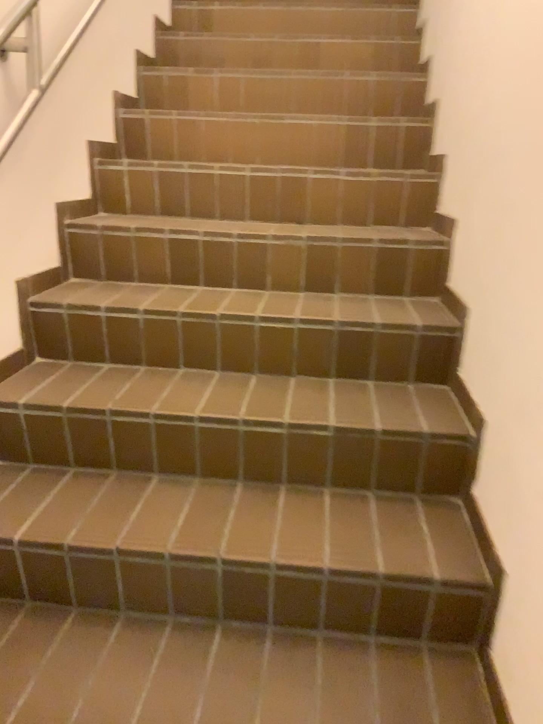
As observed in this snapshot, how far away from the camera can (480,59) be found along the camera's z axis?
168cm

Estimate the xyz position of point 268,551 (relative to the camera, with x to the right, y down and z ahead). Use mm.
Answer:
(-3, 401, 1229)

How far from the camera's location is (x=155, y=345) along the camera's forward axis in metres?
1.66

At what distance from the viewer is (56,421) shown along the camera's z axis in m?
1.46

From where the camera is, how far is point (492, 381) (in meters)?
1.32

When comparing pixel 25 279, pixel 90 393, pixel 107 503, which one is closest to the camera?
pixel 107 503

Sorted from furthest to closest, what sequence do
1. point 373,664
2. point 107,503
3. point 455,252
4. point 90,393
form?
point 455,252 > point 90,393 > point 107,503 > point 373,664

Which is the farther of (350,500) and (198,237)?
(198,237)

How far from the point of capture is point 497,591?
3.73 feet

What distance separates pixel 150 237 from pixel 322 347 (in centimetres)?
66

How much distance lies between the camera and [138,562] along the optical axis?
1.22m

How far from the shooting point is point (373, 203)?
2.05 meters

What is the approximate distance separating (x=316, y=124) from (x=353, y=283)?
818 millimetres

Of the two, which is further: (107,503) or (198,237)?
(198,237)

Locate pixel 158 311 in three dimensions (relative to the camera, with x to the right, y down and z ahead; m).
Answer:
(-0.31, -0.12, 1.66)

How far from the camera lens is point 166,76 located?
253 cm

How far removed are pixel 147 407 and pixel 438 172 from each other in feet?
4.35

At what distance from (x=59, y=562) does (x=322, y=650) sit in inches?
22.3

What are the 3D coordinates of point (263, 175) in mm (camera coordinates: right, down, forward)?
(-25, -599, 2029)

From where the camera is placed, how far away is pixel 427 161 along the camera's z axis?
2.19 meters

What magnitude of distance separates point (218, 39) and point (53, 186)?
1.35m

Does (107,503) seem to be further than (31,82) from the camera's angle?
No

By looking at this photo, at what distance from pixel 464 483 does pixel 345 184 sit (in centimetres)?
109
